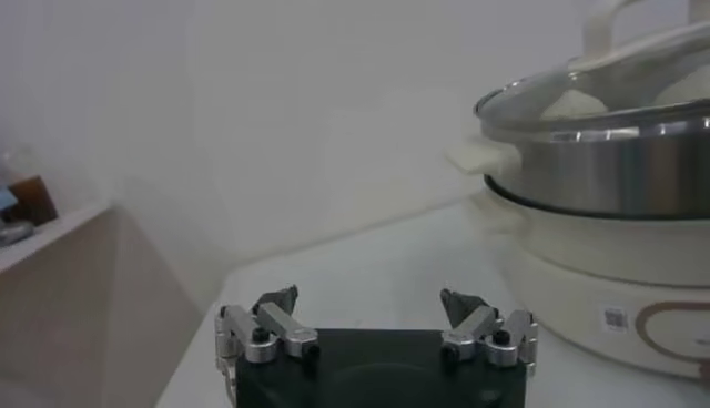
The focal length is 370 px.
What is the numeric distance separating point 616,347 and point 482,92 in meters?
0.460

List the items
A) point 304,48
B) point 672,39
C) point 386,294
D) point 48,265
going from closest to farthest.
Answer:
point 672,39 → point 386,294 → point 304,48 → point 48,265

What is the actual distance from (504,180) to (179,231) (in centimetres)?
62.8

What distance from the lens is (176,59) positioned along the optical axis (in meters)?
0.609

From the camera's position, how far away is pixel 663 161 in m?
0.209

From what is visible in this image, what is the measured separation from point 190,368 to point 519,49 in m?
0.697

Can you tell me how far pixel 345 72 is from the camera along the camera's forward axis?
618 mm

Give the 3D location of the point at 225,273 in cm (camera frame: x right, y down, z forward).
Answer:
(-26.9, 13.9, 74.7)

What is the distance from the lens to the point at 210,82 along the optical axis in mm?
622

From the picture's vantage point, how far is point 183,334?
0.803 m

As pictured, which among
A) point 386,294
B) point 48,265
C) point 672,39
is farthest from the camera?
point 48,265

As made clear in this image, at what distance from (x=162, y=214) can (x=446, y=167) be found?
55.1 centimetres

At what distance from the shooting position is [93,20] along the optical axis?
588 mm

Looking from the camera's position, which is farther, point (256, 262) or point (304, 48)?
point (256, 262)

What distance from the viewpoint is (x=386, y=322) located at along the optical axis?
44.8cm

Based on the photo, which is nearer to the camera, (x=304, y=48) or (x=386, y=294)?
(x=386, y=294)

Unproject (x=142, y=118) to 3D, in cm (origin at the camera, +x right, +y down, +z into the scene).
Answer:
(-38.0, -15.5, 64.2)

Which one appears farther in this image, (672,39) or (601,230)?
(672,39)

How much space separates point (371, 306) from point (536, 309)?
0.202 m

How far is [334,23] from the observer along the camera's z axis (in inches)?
23.31

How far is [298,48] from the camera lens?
0.605 m

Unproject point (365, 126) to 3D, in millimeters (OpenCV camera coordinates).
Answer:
(15, -139, 648)

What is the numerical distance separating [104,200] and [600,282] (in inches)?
31.22
